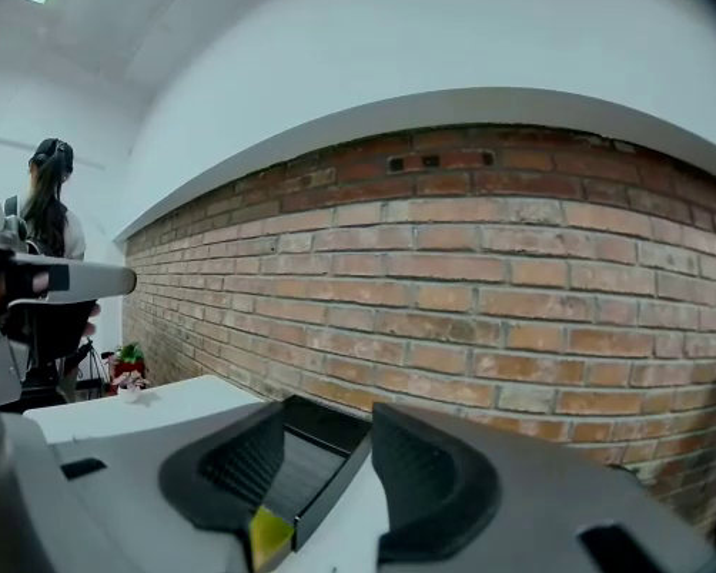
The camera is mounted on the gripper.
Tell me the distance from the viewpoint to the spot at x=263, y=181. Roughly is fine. 0.60 meters
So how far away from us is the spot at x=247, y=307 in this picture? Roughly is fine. 0.58 meters
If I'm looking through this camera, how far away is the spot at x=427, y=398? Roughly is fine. 0.39 meters
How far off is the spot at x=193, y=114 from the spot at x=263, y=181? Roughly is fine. 0.55 meters
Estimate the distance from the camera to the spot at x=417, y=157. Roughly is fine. 0.43 meters
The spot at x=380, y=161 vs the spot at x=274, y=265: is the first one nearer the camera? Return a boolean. True
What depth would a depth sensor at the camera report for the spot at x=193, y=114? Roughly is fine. 0.60 meters
